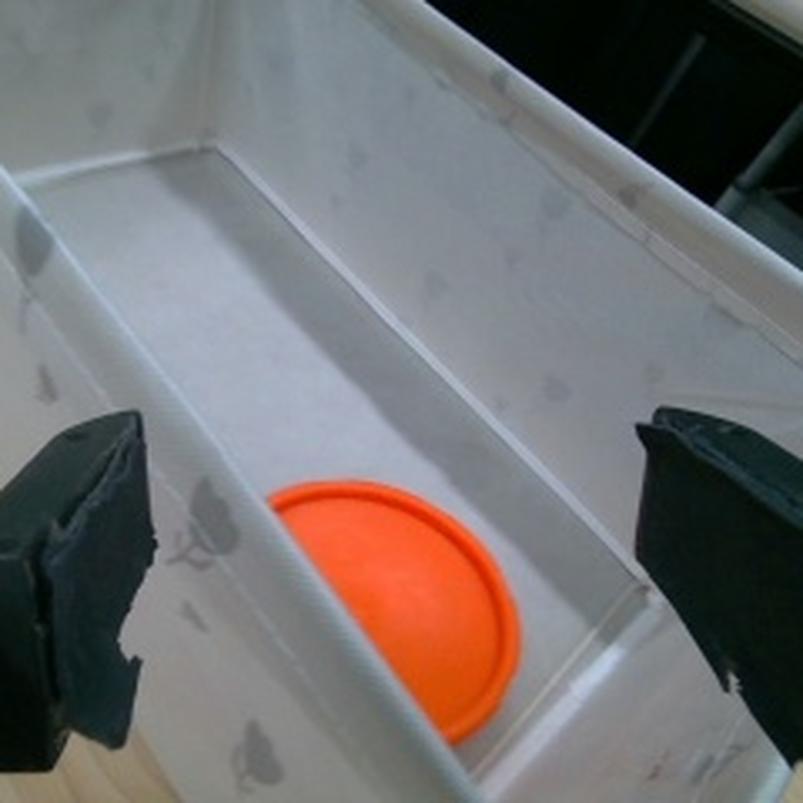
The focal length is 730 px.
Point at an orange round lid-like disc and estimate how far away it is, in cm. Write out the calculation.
Location: (399, 597)
Endpoints: (342, 478), (504, 696)
Apparent span = √((504 - 342)² + (696 - 478)²) = 272 px
True span ≈ 12.5 cm
Depth = focal length × true span / apparent span = 730 × 12.5 / 272 = 33.5 cm
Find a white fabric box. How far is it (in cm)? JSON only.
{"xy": [128, 379], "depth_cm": 18.1}
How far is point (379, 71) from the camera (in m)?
0.432
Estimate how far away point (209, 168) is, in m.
0.550
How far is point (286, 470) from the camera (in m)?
0.401
